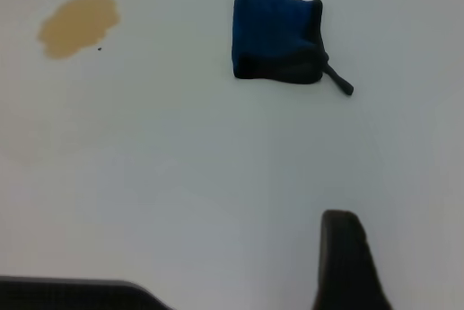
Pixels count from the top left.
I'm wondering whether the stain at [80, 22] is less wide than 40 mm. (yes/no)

no

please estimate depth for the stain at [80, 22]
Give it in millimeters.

619

